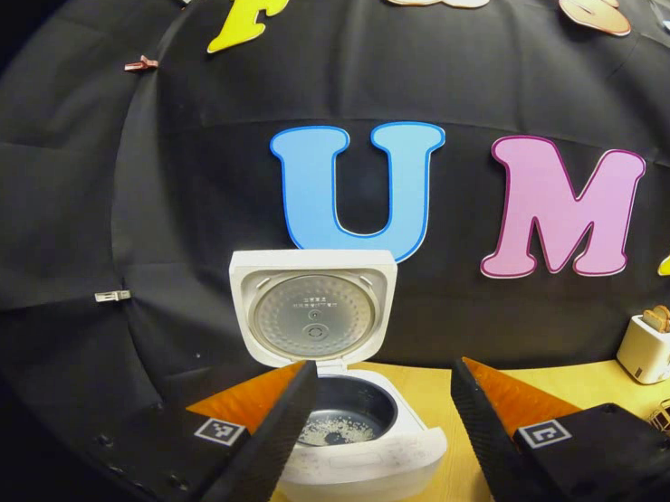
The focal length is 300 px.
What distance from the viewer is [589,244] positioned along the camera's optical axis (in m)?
0.404

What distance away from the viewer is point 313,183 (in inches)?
21.46

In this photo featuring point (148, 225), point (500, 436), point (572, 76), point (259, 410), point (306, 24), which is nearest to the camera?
point (500, 436)

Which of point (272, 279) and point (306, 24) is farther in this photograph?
point (306, 24)

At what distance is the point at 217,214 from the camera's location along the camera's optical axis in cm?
65.2

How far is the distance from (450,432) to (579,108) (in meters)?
0.785

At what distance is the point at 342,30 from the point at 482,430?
701 millimetres

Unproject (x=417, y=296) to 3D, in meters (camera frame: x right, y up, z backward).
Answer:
(0.167, -0.108, -0.570)

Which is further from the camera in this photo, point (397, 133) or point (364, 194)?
point (364, 194)

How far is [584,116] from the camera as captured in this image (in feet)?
1.082

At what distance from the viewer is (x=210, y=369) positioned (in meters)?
0.778

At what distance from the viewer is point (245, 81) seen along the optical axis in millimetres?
528

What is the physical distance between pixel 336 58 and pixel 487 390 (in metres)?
0.625

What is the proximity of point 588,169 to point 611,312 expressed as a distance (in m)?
0.408

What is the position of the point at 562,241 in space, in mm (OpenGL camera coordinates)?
(428, 14, -424)

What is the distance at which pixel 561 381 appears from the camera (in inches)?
19.31

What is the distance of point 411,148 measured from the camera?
466 mm

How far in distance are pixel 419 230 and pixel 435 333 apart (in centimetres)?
28.1

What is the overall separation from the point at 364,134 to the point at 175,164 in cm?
50.0

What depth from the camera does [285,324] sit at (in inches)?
17.43

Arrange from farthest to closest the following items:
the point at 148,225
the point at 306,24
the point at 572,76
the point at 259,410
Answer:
1. the point at 148,225
2. the point at 306,24
3. the point at 572,76
4. the point at 259,410

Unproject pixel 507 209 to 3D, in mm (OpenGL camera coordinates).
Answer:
(306, 82, -444)
